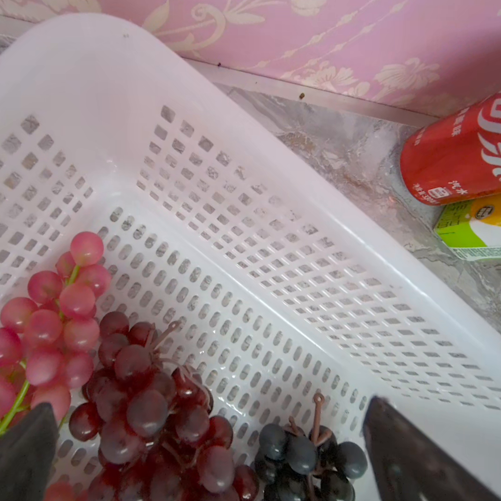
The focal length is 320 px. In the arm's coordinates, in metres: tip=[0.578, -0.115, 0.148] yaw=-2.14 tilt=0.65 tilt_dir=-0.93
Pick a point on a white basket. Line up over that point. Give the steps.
White basket: pixel (89, 137)
Going straight down, the gripper lands at: (164, 341)
Error right in the picture ~ -0.047 m
Error up in the picture ~ 0.107 m
Picture right, in the arm's axes = (cos(yaw), sin(yaw)) = (cos(-2.14), sin(-2.14)) = (-0.539, -0.842)
Picture up, in the arm's axes = (-sin(yaw), cos(yaw)) = (0.842, -0.539)
Move = error right * picture right + error up * picture up = -0.047 * (-0.539, -0.842) + 0.107 * (0.842, -0.539) = (0.115, -0.018) m
Goal = tip + move = (0.578, -0.115) + (0.115, -0.018) = (0.693, -0.133) m
Distance to move = sqrt(0.115**2 + (-0.018)**2) = 0.116 m
Lined up before moving (within 0.02 m)? 0.116 >= 0.02, so no
